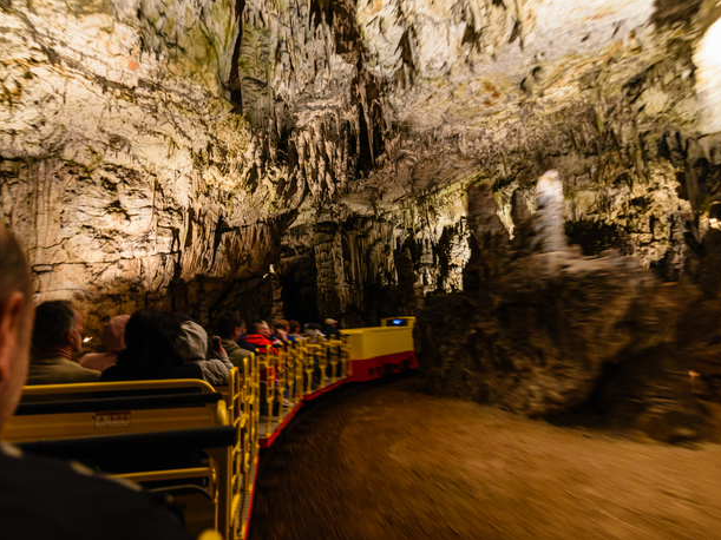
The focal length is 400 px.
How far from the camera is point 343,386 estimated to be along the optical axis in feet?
25.1

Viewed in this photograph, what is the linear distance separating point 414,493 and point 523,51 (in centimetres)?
959

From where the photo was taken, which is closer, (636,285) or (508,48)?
(636,285)

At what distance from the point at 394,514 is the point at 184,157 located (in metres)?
8.97

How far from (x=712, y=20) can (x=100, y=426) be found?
39.3 ft

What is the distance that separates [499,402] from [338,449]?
8.95 feet

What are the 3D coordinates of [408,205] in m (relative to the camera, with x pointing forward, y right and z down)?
(16.98, 2.06, -2.72)

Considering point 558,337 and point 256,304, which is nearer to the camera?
point 558,337

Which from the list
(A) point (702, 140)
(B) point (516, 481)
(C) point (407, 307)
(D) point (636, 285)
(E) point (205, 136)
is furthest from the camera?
(C) point (407, 307)

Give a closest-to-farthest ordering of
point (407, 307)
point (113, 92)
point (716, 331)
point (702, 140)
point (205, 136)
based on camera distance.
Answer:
point (716, 331)
point (113, 92)
point (205, 136)
point (702, 140)
point (407, 307)

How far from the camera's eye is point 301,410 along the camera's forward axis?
581 cm

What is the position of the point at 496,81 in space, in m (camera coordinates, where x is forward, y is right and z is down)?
(10.22, 3.48, -4.81)

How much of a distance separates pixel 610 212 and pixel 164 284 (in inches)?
571

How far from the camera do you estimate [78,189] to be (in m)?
8.31

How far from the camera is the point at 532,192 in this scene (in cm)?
1507

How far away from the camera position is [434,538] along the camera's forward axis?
257 centimetres

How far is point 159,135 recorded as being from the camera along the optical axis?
894 centimetres

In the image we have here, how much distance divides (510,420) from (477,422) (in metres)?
0.47

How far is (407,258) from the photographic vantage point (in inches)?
669

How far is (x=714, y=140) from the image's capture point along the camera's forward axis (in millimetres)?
11499

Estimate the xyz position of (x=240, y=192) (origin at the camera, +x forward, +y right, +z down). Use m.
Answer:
(10.91, -3.21, -2.07)

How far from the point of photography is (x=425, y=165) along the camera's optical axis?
14.0m

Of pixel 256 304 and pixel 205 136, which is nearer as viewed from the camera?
pixel 205 136
